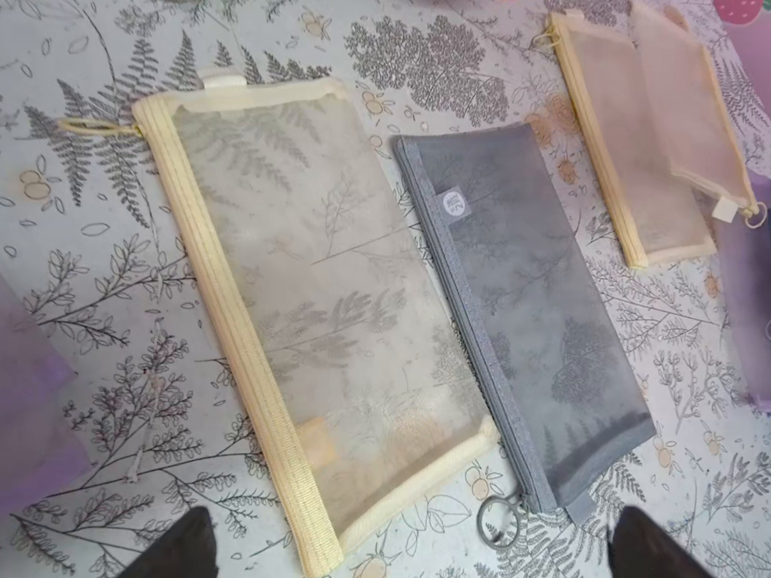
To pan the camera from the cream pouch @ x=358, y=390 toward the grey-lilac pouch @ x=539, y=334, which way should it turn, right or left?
right
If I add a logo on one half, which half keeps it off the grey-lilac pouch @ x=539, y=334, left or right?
left
